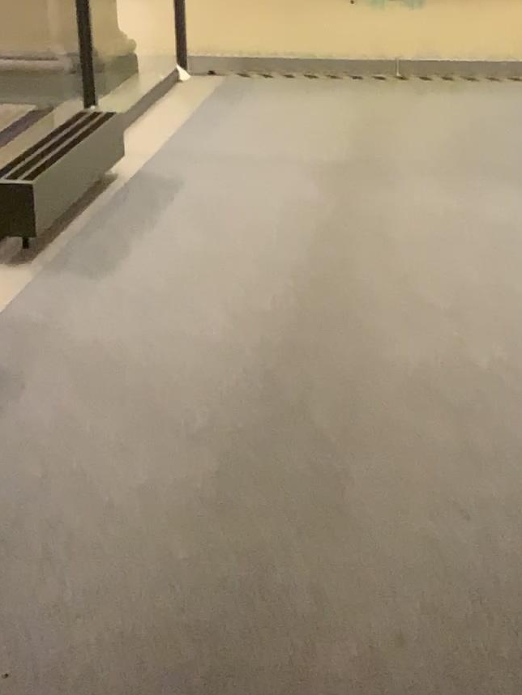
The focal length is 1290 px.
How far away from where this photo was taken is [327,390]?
3.70 m

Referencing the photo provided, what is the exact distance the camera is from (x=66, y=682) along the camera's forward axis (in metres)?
2.54

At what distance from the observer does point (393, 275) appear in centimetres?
451

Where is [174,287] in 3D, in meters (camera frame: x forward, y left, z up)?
(4.46, 0.29, 0.21)

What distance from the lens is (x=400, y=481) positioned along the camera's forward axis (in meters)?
3.21

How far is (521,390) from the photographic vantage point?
12.0ft

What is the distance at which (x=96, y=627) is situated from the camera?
2702 millimetres

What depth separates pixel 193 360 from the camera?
154 inches

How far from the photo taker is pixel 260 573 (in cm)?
286

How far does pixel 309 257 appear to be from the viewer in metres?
4.69
